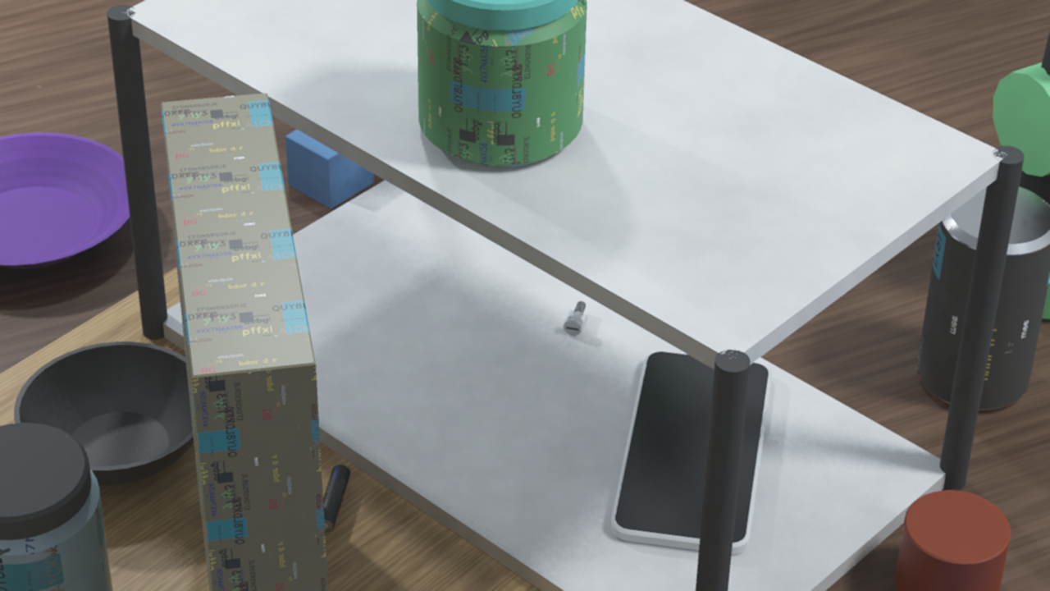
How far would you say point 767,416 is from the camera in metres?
1.346

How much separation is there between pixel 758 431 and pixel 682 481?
62 millimetres

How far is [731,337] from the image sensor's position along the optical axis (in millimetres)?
1066

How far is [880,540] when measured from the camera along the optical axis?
50.45 inches

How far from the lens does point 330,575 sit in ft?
4.124

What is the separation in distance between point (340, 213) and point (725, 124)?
1.206ft

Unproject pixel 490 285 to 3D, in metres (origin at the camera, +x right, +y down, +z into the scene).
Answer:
(-0.021, -0.006, 1.437)

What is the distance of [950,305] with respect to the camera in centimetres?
133.0

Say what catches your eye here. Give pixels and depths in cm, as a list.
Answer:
- cylinder (952, 544): 121.7 cm
- bolt (575, 320): 139.4 cm

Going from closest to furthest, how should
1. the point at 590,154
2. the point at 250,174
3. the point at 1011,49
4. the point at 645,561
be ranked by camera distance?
1. the point at 250,174
2. the point at 590,154
3. the point at 645,561
4. the point at 1011,49

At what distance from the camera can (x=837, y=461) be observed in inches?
51.85

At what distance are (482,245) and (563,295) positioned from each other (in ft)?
0.230

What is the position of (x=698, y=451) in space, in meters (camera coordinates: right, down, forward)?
(0.097, 0.087, 1.310)

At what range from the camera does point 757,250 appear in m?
1.117

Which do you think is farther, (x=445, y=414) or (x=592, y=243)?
(x=445, y=414)

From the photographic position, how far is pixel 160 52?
1656 mm

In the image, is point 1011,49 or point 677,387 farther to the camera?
point 1011,49

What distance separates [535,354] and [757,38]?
0.796ft
